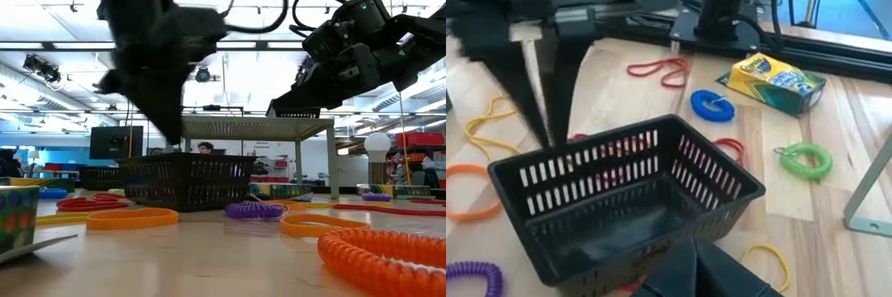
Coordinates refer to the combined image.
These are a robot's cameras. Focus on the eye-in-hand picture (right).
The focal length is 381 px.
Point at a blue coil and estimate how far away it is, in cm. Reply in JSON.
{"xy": [714, 104], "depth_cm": 43.8}
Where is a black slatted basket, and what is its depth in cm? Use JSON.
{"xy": [624, 209], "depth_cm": 30.9}
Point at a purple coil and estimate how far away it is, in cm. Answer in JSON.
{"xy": [454, 294], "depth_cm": 24.0}
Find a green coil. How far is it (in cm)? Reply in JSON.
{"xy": [804, 159], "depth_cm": 38.2}
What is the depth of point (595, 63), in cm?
49.2
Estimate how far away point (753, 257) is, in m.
0.285
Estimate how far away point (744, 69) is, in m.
0.467
